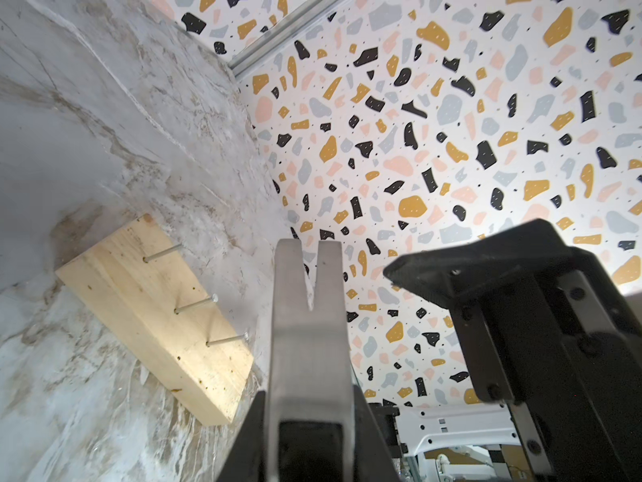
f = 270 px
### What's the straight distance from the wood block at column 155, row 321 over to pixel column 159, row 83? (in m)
0.328 m

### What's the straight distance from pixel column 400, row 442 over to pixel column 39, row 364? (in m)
0.458 m

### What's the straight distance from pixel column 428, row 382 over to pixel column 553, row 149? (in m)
0.610 m

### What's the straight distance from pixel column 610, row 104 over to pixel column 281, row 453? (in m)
0.885 m

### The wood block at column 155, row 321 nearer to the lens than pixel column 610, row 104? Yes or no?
yes

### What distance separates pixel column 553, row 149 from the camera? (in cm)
65.2 cm

